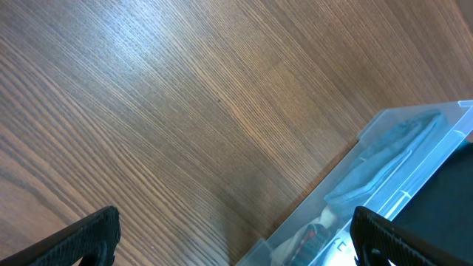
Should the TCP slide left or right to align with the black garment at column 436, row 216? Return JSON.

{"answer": "right"}

